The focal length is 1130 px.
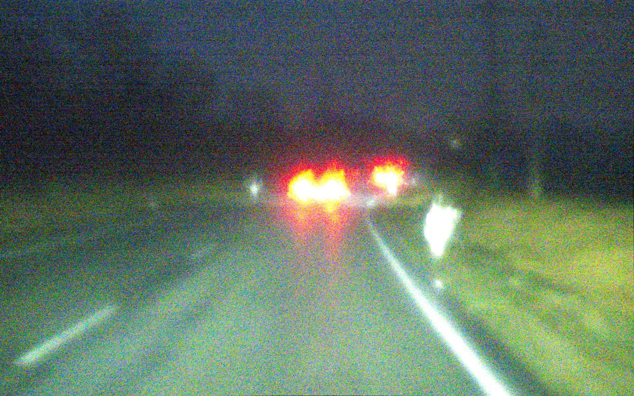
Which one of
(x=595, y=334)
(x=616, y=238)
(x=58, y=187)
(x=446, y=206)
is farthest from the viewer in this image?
(x=58, y=187)

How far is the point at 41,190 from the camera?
1591 inches

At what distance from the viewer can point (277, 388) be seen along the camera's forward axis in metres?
8.19

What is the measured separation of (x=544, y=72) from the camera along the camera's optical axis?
33027 millimetres

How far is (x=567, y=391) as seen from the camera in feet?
27.1

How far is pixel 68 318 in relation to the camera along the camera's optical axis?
1206 centimetres

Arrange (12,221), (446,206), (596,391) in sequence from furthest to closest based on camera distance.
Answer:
1. (12,221)
2. (446,206)
3. (596,391)

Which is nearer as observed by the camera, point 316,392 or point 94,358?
point 316,392

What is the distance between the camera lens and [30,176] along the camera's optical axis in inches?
1630

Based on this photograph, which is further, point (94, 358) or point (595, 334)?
point (595, 334)

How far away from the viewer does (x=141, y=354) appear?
387 inches

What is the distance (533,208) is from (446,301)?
57.4 feet

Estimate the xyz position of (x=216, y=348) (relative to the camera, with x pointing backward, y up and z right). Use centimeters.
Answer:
(-1014, -138, -89)

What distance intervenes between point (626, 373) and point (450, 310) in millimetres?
4240

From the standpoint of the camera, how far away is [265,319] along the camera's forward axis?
12077mm

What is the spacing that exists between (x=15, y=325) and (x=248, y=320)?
2425 mm

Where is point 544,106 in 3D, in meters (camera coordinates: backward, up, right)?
(-33.14, 2.56, 6.71)

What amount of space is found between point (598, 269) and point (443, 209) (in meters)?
5.08

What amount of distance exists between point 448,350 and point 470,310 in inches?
128

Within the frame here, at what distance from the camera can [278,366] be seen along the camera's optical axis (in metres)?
9.28

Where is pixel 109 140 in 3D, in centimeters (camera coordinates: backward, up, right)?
(-5639, 265, -1024)

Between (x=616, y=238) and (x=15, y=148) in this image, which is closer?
(x=616, y=238)

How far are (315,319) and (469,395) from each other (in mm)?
4054
